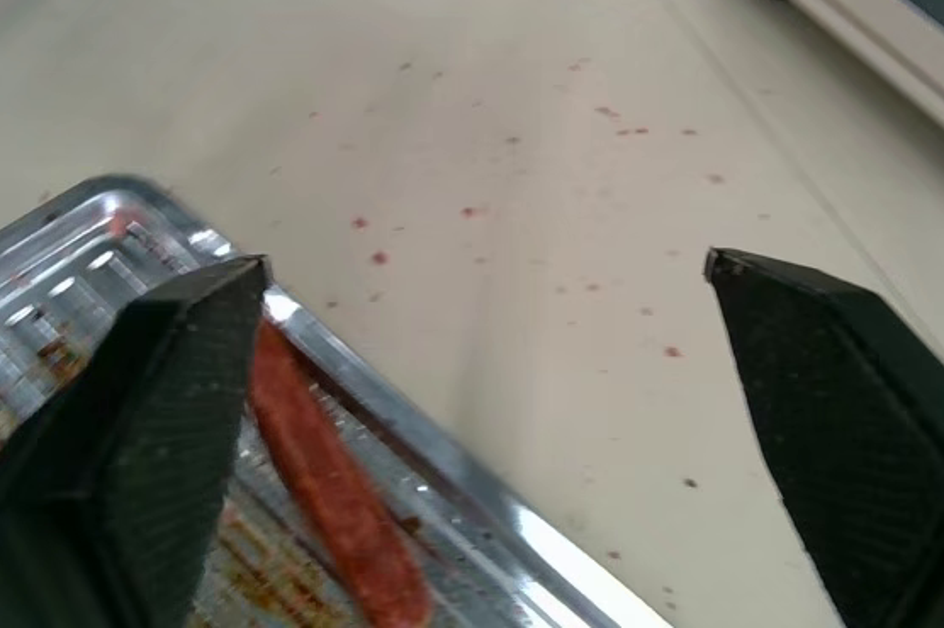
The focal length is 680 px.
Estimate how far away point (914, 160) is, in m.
0.29
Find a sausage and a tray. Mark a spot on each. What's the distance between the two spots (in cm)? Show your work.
Sausage: pixel (320, 471), depth ≈ 16.7 cm
Tray: pixel (21, 306), depth ≈ 18.7 cm
Difference in the image plane ≈ 9.6 cm
Depth difference = 18.7 − 16.7 = 2.0 cm
Distance = √(difference in the image plane² + depth difference²) = √(9.6² + 2.0²) = 9.8 cm
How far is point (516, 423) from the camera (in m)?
0.19
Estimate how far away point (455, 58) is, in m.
0.28
